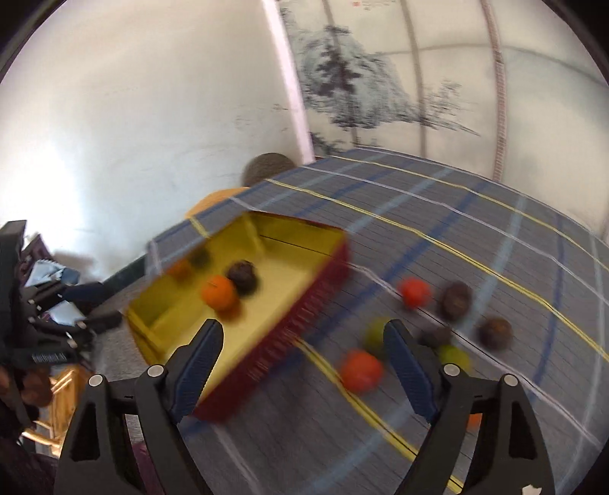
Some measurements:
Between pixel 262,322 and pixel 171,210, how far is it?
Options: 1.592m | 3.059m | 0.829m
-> 1.592m
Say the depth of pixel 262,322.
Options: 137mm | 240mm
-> 240mm
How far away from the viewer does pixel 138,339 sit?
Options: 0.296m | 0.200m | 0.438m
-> 0.200m
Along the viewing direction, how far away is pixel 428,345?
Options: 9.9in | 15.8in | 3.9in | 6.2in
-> 6.2in
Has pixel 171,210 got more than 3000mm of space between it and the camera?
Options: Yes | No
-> No
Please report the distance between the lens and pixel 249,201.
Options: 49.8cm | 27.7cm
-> 49.8cm
